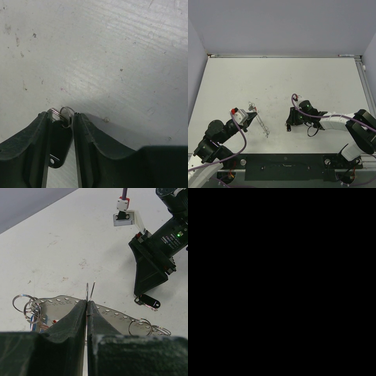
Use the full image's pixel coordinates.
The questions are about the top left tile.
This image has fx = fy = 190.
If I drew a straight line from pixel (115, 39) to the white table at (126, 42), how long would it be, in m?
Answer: 0.008 m
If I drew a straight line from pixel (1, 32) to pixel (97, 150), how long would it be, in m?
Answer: 0.157 m
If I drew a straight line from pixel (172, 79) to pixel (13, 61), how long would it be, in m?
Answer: 0.136 m
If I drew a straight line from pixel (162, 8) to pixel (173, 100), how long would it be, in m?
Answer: 0.058 m
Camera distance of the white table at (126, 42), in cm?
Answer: 13.2 cm
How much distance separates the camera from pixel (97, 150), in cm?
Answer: 7.4 cm
